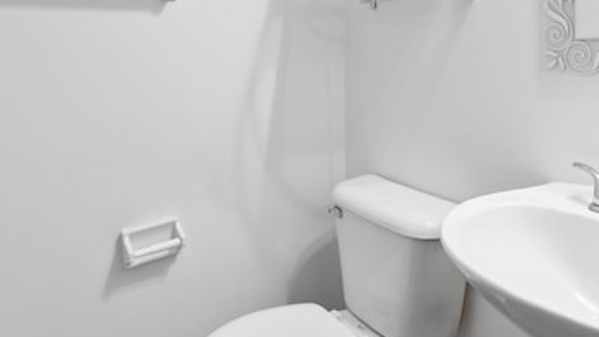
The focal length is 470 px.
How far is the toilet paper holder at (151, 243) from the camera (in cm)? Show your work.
Edges: (119, 251), (184, 232)
Real span ~ 18.7 cm
Span in the image = sqrt((184 - 119)**2 + (251 - 232)**2) = 68 px
Depth = focal length * real span / span in the image = 470 * 18.7 / 68 = 129.2 cm
